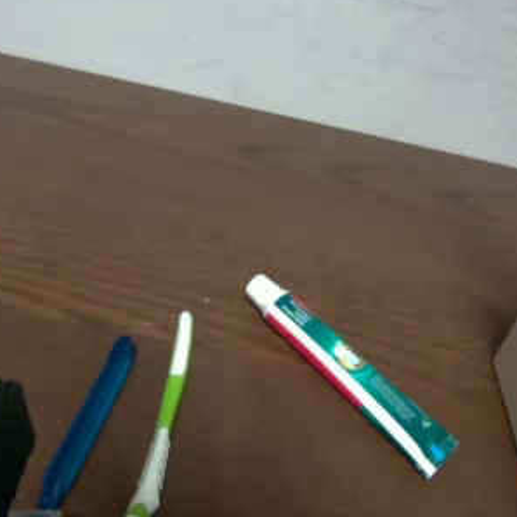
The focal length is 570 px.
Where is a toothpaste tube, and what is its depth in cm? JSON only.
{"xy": [415, 432], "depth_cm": 28.6}
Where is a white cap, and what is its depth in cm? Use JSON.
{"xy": [266, 292], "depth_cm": 34.0}
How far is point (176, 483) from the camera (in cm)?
25.0
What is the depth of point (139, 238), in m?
0.39
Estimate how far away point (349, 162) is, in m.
0.55
